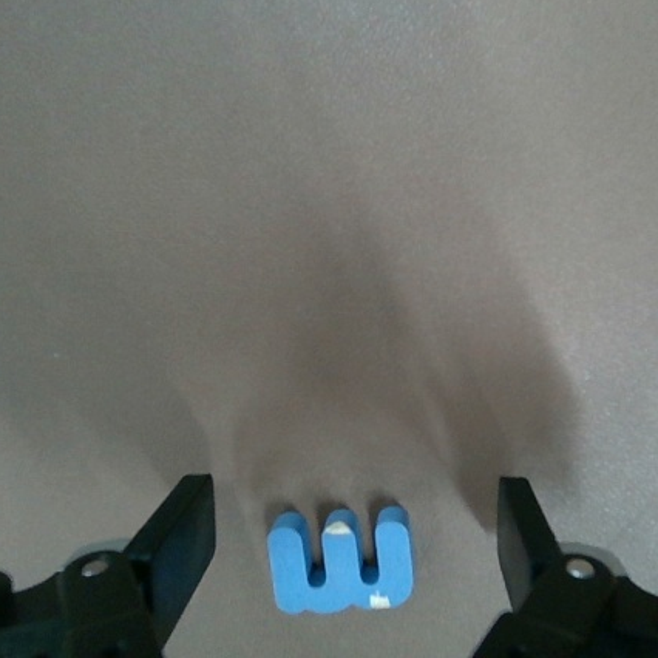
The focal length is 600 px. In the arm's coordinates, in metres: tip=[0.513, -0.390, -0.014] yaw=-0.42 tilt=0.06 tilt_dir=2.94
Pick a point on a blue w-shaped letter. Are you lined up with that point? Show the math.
Blue w-shaped letter: pixel (340, 559)
Going straight down, the gripper lands at: (355, 520)
Gap right in the picture ≈ -0.002 m
Gap up in the picture ≈ -0.003 m
Picture right, in the arm's axes = (cos(yaw), sin(yaw)) = (cos(-0.42), sin(-0.42)) = (0.913, -0.408)
Picture up, in the arm's axes = (-sin(yaw), cos(yaw)) = (0.408, 0.913)
Move = gap right × picture right + gap up × picture up = -0.002 × (0.913, -0.408) + (-0.003) × (0.408, 0.913) = (-0.003, -0.002) m
Goal = tip + move = (0.513, -0.390) + (-0.003, -0.002) = (0.510, -0.392) m
Distance to move = √((-0.003)² + (-0.002)²) = 0.004 m
Lined up (within 0.02 m)? 0.004 < 0.02, so yes
